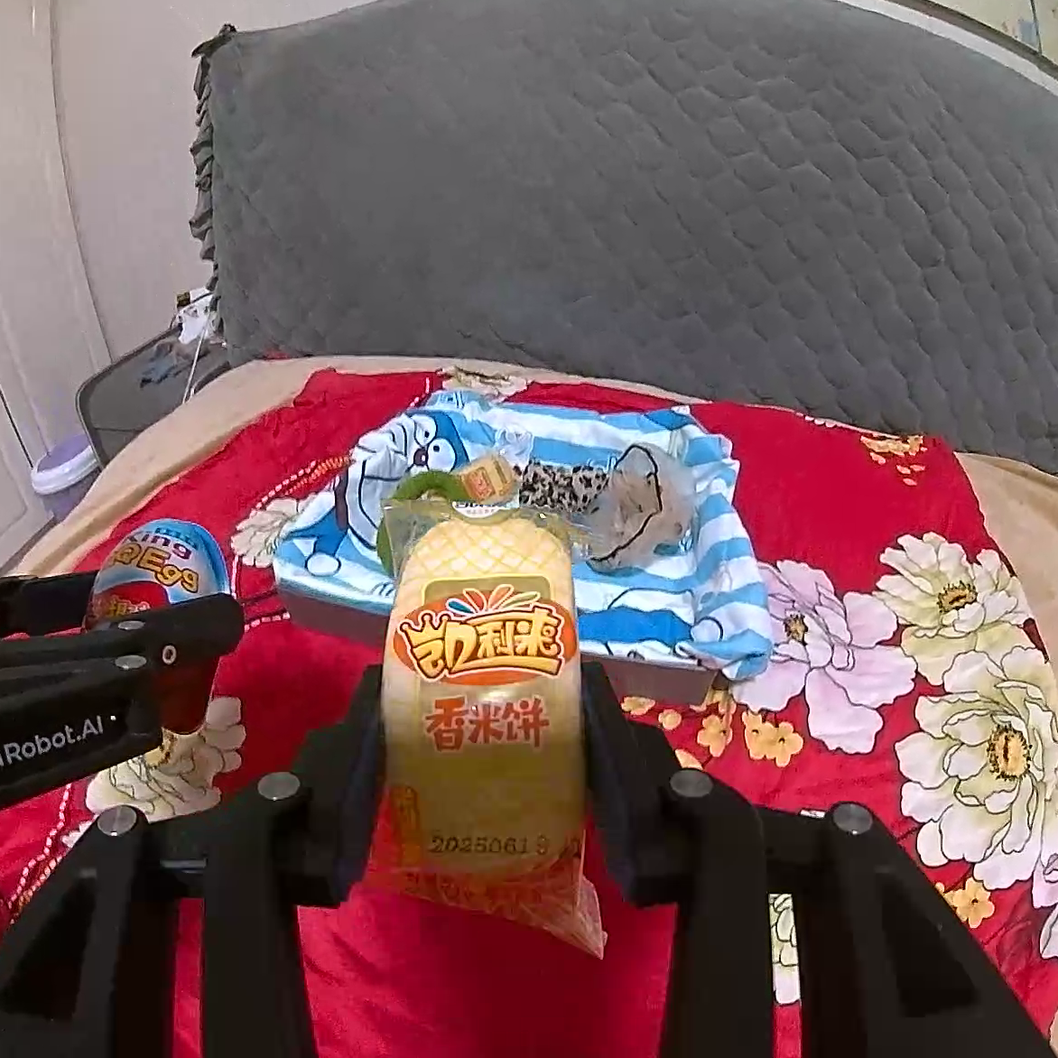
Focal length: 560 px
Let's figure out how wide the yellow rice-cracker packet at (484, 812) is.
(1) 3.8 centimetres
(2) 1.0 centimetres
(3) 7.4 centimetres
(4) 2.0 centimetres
1
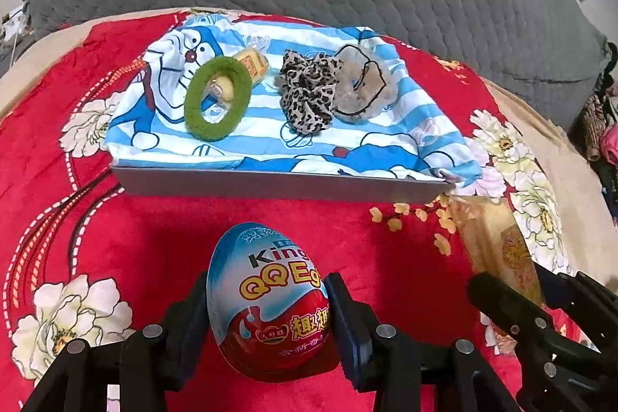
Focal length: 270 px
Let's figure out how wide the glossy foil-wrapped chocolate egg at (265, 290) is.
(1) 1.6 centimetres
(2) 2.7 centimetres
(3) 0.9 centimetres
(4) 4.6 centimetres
4
